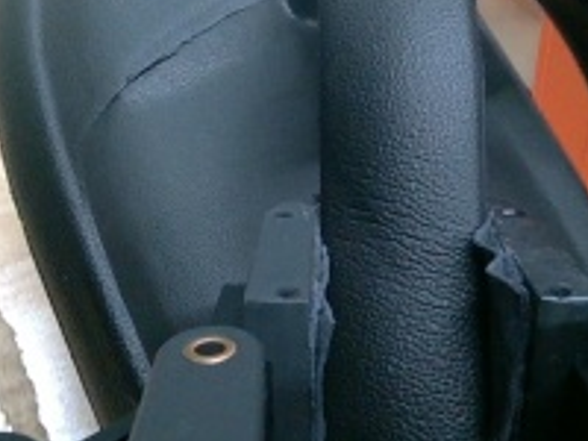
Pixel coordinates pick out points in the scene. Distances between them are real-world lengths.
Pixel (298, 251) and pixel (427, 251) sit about 19 mm from each other.
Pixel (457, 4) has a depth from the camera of 107 mm.
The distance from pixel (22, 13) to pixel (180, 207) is 46 mm.
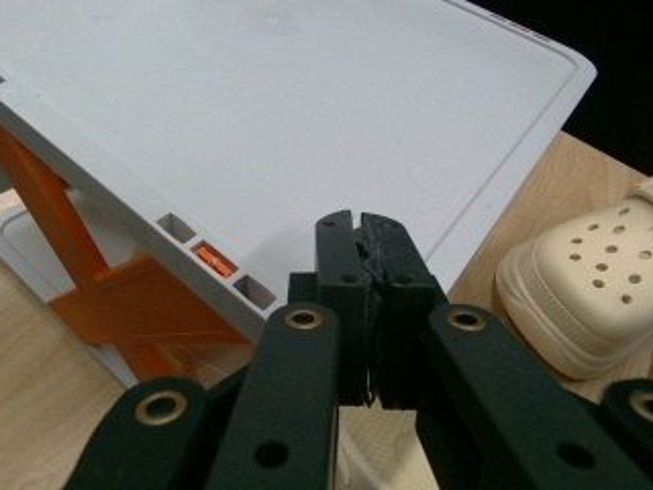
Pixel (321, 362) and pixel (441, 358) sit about 19 mm from each other.
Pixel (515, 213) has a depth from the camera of 422 mm.
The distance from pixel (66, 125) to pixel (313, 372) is 107 mm.
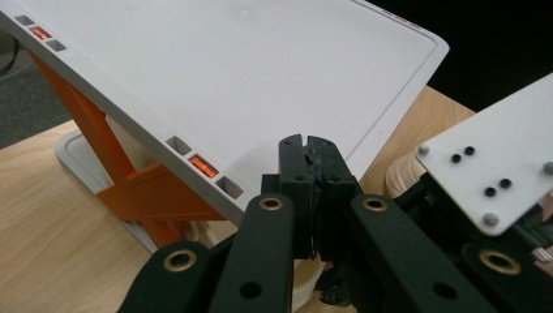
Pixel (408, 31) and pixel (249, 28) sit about 144 mm from each other.
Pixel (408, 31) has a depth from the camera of 239 mm.
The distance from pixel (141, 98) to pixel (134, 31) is 55 mm.
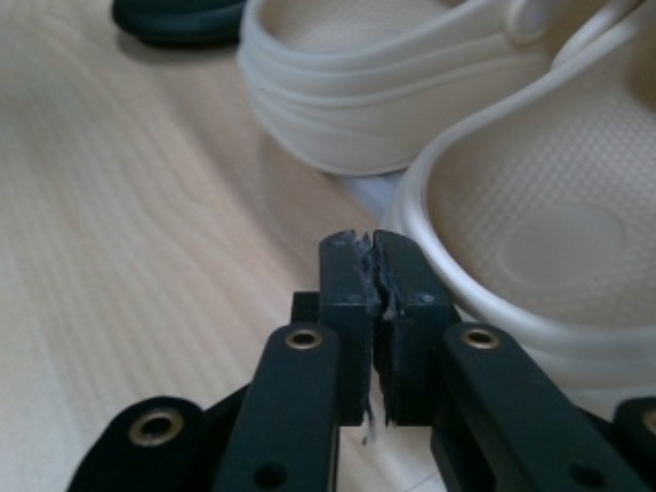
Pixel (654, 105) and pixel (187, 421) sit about 171 mm from each other.
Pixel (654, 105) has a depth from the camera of 148 mm.
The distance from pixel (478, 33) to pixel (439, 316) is 115 mm.
